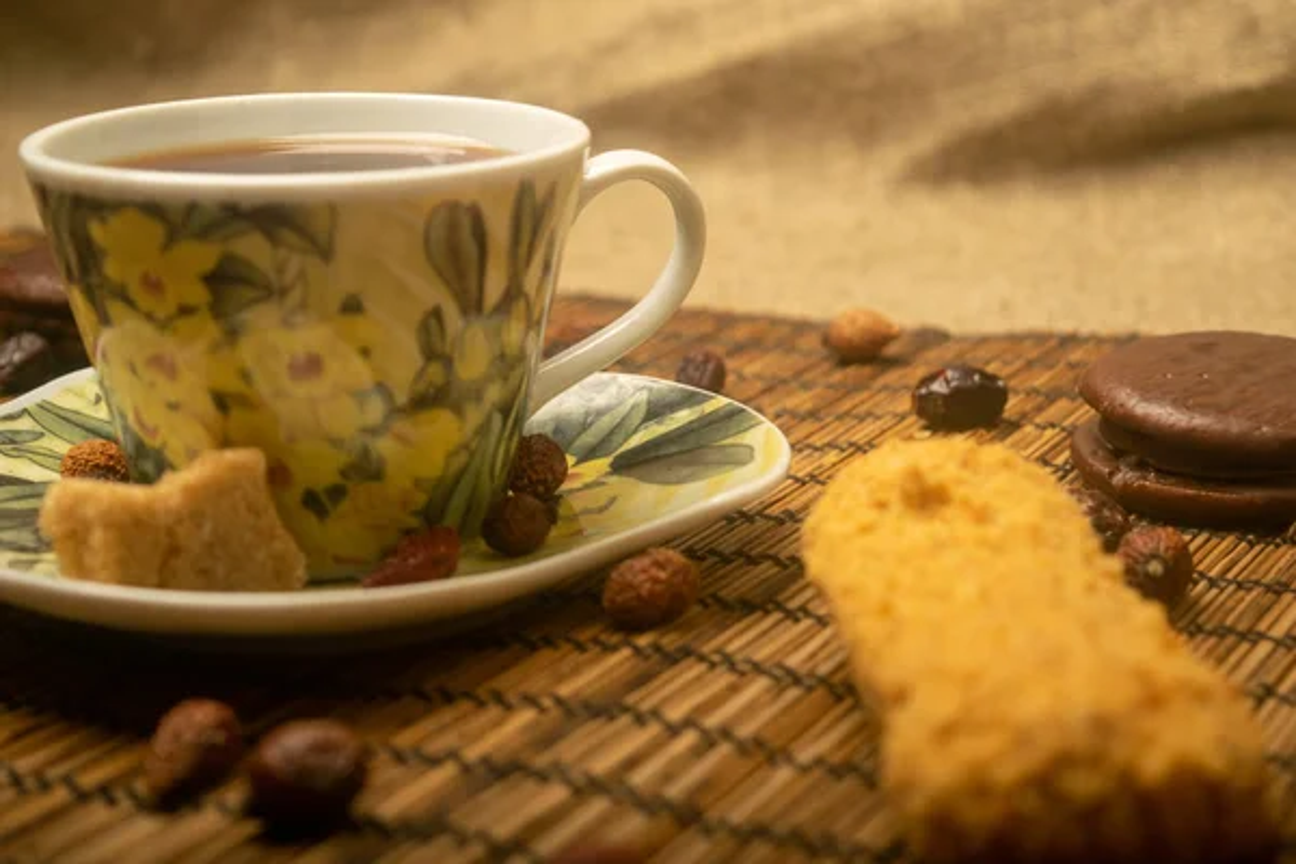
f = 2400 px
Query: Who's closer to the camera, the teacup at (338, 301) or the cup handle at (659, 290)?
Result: The teacup is closer to the camera.
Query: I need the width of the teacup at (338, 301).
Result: Somewhere near 3.5 inches.
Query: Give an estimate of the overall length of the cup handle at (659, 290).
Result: Around 1.9 inches long.
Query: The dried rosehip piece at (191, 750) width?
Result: I'd put it at 0.5 inches.
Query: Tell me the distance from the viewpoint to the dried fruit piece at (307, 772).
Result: 12.4 inches or so.
